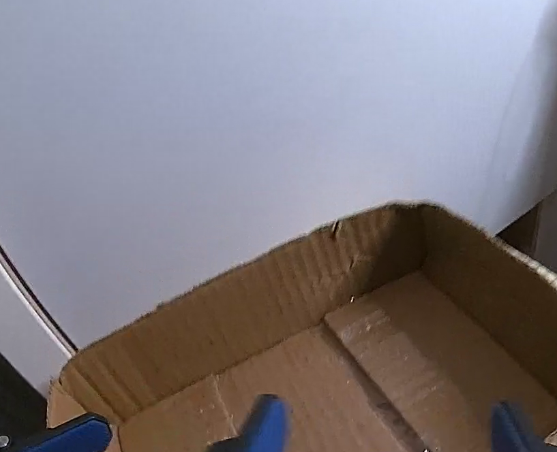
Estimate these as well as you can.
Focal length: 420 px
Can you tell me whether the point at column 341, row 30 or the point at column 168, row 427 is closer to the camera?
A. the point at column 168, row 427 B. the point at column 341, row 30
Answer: A
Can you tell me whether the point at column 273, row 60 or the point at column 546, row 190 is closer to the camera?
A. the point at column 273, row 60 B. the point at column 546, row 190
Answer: A
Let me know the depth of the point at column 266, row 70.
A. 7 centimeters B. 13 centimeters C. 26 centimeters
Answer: C
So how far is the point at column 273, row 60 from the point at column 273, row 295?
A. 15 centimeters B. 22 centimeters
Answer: A
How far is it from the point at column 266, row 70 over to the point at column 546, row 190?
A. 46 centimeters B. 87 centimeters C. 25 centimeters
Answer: A
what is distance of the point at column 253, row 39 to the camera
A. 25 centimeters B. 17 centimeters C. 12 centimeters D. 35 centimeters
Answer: A
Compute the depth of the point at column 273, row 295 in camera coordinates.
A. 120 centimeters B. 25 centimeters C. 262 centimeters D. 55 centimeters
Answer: B
